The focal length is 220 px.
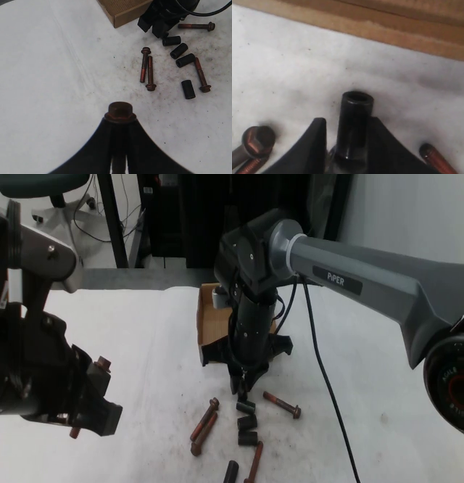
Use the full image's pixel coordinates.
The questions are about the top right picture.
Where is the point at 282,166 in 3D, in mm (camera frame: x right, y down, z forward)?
(-21, 25, 74)

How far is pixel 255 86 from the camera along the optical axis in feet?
0.443

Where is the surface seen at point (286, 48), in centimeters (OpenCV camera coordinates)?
(-3.5, -2.2, 12.5)

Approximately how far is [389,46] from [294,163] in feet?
0.252

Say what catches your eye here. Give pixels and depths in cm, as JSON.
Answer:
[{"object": "sleeve", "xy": [356, 109], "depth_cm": 11.6}]

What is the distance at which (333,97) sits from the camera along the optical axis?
0.438ft

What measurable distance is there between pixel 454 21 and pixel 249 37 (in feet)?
0.355

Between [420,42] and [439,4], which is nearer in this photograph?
[420,42]

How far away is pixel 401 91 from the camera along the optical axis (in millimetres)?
129

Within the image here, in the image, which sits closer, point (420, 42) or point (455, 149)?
point (420, 42)

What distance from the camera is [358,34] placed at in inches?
3.15

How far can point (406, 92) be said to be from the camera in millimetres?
129

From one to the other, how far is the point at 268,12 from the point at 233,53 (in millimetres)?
62

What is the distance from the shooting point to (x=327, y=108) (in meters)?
0.136

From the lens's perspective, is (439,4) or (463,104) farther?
(463,104)

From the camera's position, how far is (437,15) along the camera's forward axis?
10.5 cm

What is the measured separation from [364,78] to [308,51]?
0.035 metres

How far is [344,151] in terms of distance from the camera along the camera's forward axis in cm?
12.4
